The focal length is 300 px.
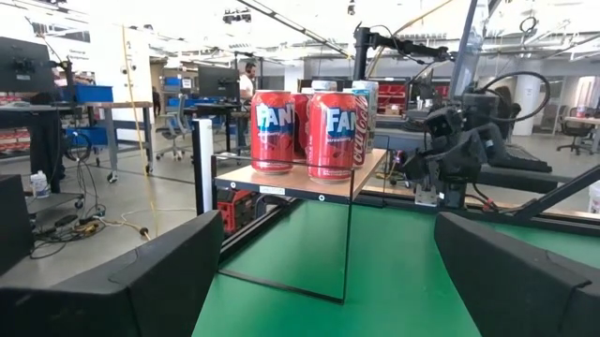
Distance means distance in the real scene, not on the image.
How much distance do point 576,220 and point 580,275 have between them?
31.78 inches

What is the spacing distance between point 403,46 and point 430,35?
287.8 cm

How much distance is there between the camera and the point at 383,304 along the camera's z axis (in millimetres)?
391

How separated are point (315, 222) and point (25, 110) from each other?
288.0cm

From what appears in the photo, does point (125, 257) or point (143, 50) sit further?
point (143, 50)

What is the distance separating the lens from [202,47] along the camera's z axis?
4.407 metres

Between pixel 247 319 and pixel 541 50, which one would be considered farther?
pixel 541 50

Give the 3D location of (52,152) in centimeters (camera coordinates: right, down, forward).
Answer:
(-232.1, -18.1, 277.8)

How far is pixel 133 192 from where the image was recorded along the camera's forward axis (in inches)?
123.48

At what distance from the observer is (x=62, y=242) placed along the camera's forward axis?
6.869 feet

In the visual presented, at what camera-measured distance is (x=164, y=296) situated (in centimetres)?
6.9

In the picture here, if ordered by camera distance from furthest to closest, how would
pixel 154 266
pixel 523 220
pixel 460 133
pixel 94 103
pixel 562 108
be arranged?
pixel 562 108, pixel 94 103, pixel 523 220, pixel 460 133, pixel 154 266

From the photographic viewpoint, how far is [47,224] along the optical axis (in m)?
2.358

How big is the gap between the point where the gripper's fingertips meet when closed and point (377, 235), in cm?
51.7

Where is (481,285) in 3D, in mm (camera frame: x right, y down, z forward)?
(49, 32, 83)

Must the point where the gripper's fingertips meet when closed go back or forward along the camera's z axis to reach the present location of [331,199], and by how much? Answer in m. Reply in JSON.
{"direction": "forward", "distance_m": 0.263}

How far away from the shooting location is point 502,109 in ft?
1.871

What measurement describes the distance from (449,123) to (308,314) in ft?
1.381

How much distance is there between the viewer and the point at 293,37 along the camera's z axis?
4.291m

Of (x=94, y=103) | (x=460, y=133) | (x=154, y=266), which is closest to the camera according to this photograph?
(x=154, y=266)

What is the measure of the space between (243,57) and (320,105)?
4437 millimetres

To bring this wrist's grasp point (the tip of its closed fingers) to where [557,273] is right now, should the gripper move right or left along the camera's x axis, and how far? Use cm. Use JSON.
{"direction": "right", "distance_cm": 4.3}

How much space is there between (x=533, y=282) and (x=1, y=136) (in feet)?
13.466

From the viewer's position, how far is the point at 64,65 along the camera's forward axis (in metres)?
2.899

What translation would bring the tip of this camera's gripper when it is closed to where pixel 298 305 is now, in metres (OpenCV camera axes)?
(-0.016, 0.153, 0.278)

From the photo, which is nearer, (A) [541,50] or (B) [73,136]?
(B) [73,136]

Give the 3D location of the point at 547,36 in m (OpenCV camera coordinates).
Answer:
(3.101, -1.706, 3.798)
